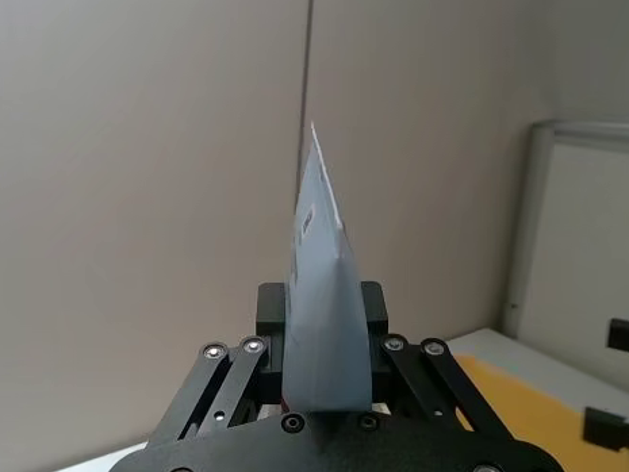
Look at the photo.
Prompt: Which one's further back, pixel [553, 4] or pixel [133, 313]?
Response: pixel [553, 4]

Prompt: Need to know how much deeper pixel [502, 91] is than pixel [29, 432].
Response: around 0.344 m

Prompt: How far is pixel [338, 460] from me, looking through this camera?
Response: around 0.115 m

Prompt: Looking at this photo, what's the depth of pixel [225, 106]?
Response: around 0.537 m

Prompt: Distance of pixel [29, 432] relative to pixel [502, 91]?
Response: around 0.769 m

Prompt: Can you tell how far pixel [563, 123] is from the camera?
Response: around 0.888 m

